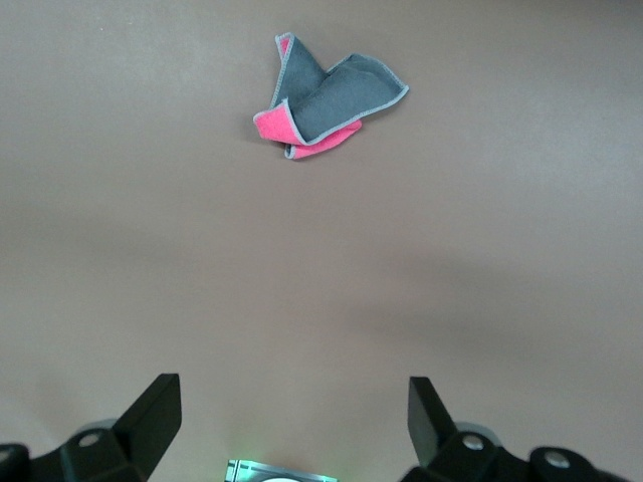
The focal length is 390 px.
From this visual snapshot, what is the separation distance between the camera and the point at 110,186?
54.9cm

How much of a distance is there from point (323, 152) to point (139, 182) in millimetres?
263

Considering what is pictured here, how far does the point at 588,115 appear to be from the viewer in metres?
0.519

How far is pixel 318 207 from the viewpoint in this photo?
1.813ft

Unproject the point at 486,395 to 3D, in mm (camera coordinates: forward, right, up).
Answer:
(621, 262, -246)

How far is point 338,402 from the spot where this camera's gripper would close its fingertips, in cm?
50.6

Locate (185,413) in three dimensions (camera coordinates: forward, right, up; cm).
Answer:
(63.8, -22.9, -28.2)

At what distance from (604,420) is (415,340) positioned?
1.136 feet

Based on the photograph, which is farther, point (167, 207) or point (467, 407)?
point (467, 407)

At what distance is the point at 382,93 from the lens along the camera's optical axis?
49.7 cm

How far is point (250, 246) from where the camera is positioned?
567mm

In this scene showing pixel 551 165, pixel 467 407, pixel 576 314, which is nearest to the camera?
pixel 551 165

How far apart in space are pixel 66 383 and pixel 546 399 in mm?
777

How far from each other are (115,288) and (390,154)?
0.454 metres

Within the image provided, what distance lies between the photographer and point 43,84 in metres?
0.518

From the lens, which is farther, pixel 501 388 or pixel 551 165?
pixel 501 388

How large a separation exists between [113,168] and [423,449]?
55.9cm

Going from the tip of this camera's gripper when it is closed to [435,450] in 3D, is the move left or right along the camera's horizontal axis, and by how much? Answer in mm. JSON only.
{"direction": "right", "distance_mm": 43}

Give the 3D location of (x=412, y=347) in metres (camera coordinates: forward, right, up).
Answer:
(0.603, 0.137, -0.164)

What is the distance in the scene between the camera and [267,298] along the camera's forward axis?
58.6 centimetres

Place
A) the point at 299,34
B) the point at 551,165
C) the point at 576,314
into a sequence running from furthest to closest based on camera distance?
the point at 576,314
the point at 551,165
the point at 299,34

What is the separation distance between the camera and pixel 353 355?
60.7 centimetres

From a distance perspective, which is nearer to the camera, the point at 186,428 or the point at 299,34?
the point at 299,34

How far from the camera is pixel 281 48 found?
50.0cm

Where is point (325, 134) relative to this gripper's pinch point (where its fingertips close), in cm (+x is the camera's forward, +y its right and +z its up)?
(33.3, 1.2, 19.8)

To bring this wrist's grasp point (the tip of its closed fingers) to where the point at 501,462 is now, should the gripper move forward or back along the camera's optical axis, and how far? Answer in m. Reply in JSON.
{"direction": "back", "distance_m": 0.064}
